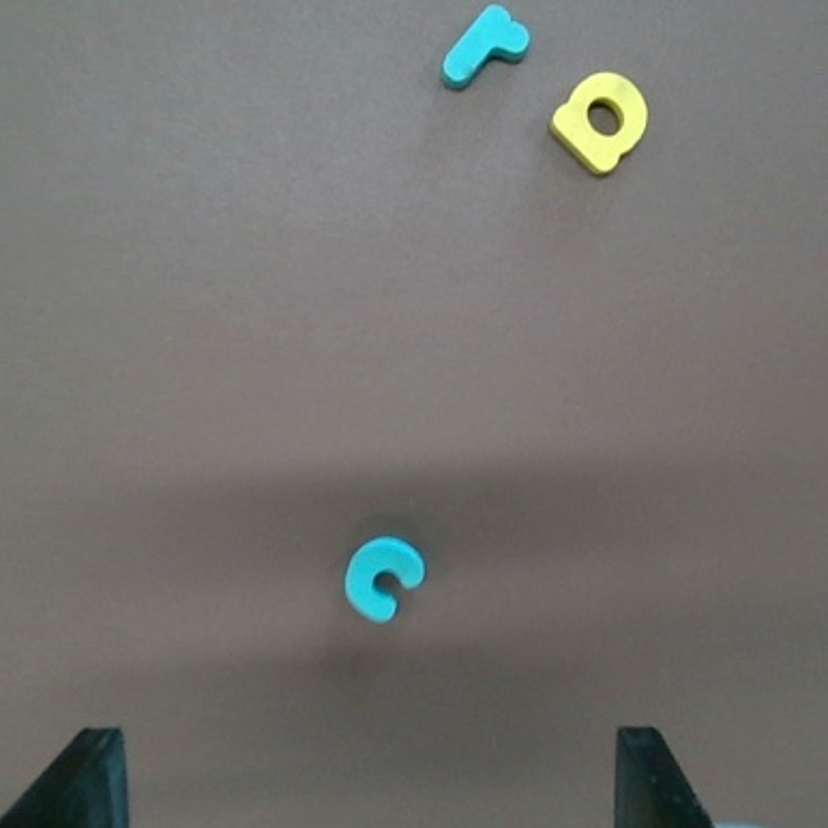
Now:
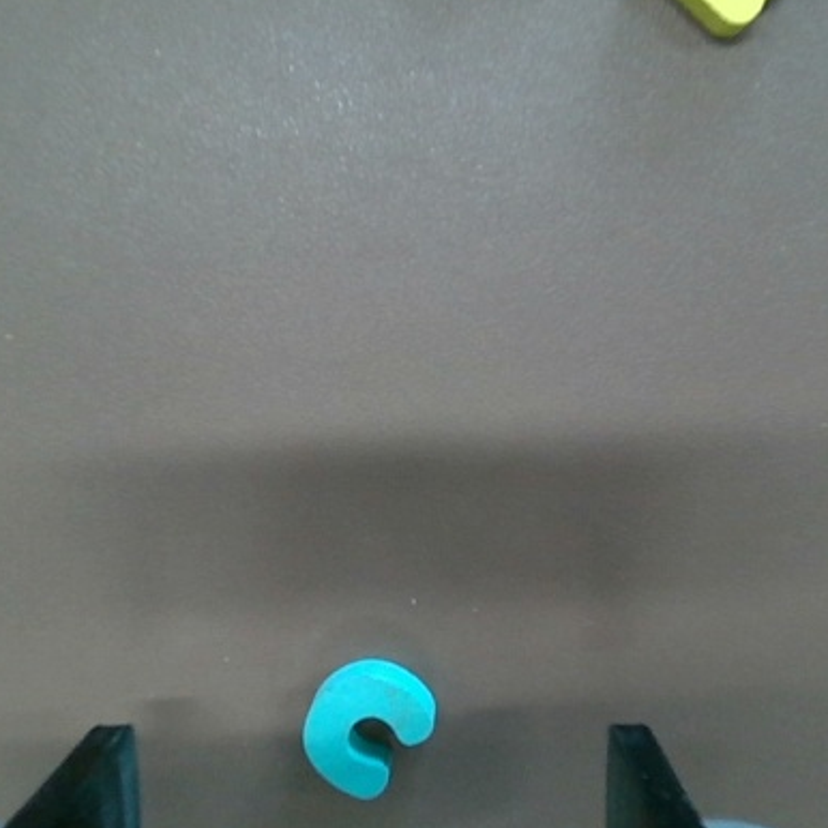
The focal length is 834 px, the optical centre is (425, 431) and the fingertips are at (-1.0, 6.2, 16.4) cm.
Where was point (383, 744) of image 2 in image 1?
[392, 588]
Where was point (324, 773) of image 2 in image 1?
[357, 605]
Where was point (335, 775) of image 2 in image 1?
[364, 606]
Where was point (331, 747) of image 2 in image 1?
[361, 589]
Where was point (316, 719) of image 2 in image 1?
[352, 572]
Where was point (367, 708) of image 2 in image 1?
[383, 564]
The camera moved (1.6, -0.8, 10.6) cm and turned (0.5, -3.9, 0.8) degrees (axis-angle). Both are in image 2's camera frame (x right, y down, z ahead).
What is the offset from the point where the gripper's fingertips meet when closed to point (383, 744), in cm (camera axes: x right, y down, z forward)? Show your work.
Match in image 1: (392, 588)
Lens distortion: small
Corrected for the turn = (392, 588) rotated by (-0.5, 3.9, -0.8) degrees = (451, 596)
Disparity in y = 596 - 744 = -148 px
Pixels from centre = 596 - 431 = 165 px
Depth = (focal length × move down - pixels from centre × move ahead) / disparity = (834 × (-0.8) - 165 × 10.6) / (-148) = (-667.2 - 1749) / (-148) = -2416.2 / (-148) = 16.3 cm
Right of the camera = (x - centre x) × depth / focal length = (383 - 425) × 16.3 / 834 = -0.8 cm
Down from the camera = (y - centre y) × depth / focal length = (744 - 431) × 16.3 / 834 = 6.1 cm
From the fingertips = (right, down, depth) - fingertips = (-0.8, 6.1, 16.3) - (-1.0, 6.2, 16.4) = (0.2, -0.1, -0.1) cm
Is that point where the fingertips would close? yes
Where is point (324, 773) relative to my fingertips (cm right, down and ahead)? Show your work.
Match in image 1: (357, 605)
Lens distortion: small
Corrected for the turn = (357, 605) rotated by (-0.5, 3.9, -0.8) degrees = (416, 613)
Disparity in y = 613 - 773 = -160 px
Pixels from centre = 613 - 431 = 182 px
Depth = (focal length × move down - pixels from centre × move ahead) / disparity = (834 × (-0.8) - 182 × 10.6) / (-160) = (-667.2 - 1929.2) / (-160) = -2596.4 / (-160) = 16.2 cm
Right of the camera = (x - centre x) × depth / focal length = (324 - 425) × 16.2 / 834 = -2.0 cm
Down from the camera = (y - centre y) × depth / focal length = (773 - 431) × 16.2 / 834 = 6.6 cm
From the fingertips = (right, down, depth) - fingertips = (-2.0, 6.6, 16.2) - (-1.0, 6.2, 16.4) = (-1.0, 0.4, -0.2) cm
Is that point where the fingertips would close? yes
